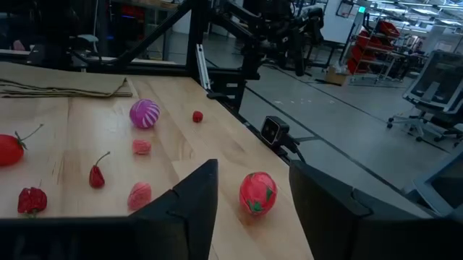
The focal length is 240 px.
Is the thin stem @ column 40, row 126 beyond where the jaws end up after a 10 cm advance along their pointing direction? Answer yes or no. yes
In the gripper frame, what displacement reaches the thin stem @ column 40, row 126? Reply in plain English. In the end effector's own frame, reaching the thin stem @ column 40, row 126 takes a move of 322 mm to the left, 63 mm down and 258 mm forward.
